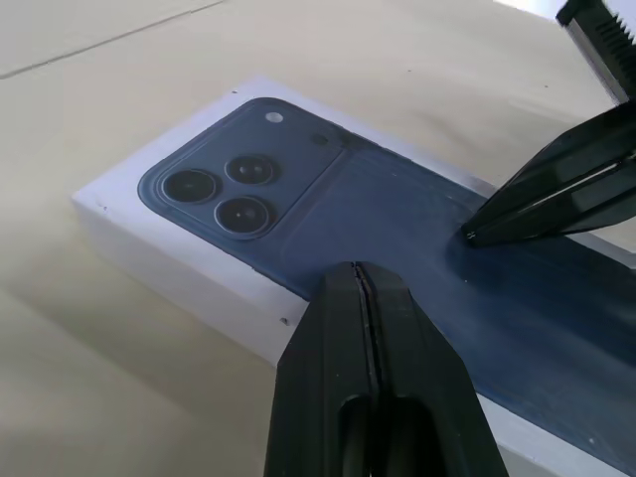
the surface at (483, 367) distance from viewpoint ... 3.8 inches.
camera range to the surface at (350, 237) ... 4.6 inches.
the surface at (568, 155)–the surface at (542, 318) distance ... 1.9 inches.
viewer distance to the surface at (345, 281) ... 3.3 inches.
